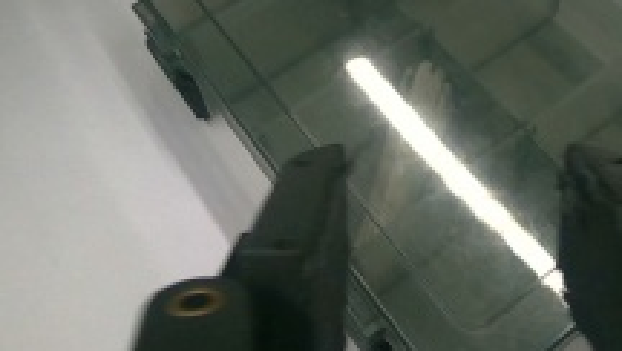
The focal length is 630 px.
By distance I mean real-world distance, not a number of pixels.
- Distance (the spot at column 151, row 87, the spot at column 505, row 47): 14.1 centimeters
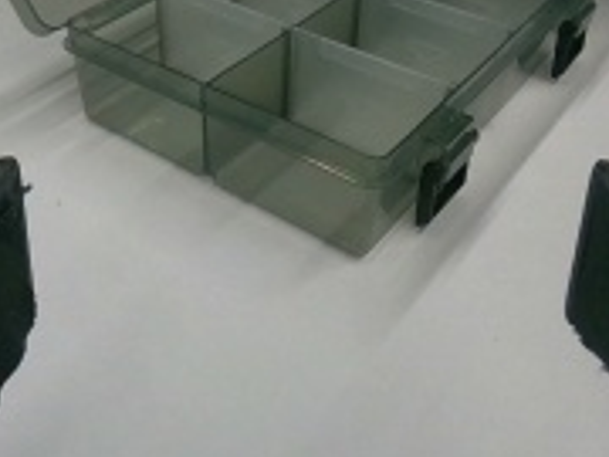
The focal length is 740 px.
- Distance (the box at pixel column 346, row 66, the spot at column 431, row 194): 5.5 centimeters
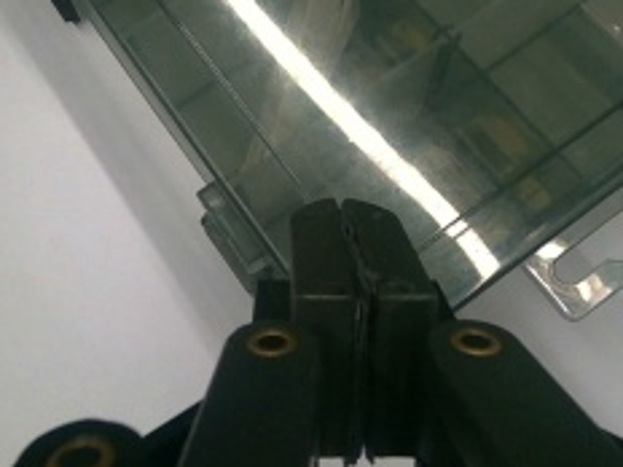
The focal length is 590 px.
- Distance (the box at pixel column 417, row 22, the spot at column 318, row 411): 10.8 centimeters
